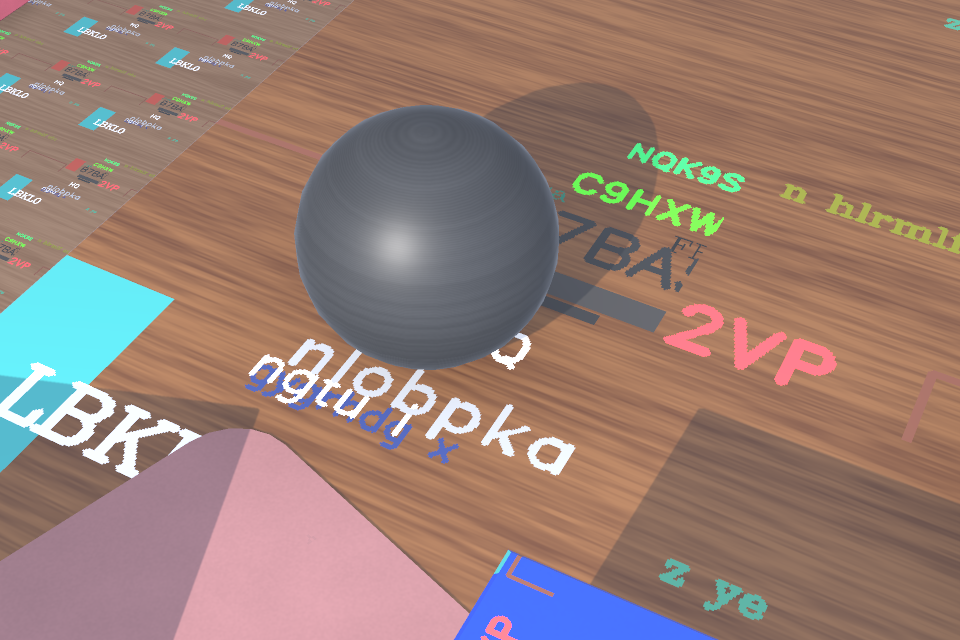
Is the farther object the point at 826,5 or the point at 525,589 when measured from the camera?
the point at 826,5

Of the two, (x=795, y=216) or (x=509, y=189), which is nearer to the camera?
(x=509, y=189)

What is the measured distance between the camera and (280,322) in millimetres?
309

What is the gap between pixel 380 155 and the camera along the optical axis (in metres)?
0.266

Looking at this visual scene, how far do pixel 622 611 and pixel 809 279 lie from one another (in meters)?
0.153

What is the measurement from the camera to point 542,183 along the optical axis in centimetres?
27.8

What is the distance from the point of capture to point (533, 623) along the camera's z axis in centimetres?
18.9

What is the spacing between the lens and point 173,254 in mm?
326

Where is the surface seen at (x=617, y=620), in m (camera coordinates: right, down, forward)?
(0.020, 0.043, 0.190)

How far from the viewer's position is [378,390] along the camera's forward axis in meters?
0.295

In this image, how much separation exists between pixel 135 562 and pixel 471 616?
0.318 feet

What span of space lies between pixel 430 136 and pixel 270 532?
85mm

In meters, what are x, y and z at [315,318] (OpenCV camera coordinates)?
(-0.038, 0.000, 0.311)

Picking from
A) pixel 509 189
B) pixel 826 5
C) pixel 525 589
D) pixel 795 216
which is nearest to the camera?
pixel 525 589

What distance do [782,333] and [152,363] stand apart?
144mm

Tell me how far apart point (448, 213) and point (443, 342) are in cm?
2.7

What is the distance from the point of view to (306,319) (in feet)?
1.018

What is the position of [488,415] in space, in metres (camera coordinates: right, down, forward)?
(0.002, 0.021, 0.290)

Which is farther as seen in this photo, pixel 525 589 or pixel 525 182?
pixel 525 182

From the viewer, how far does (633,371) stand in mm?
300

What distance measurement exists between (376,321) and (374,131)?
39 mm

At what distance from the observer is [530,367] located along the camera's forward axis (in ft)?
0.985

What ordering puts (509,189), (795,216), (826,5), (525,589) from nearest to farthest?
(525,589) < (509,189) < (795,216) < (826,5)
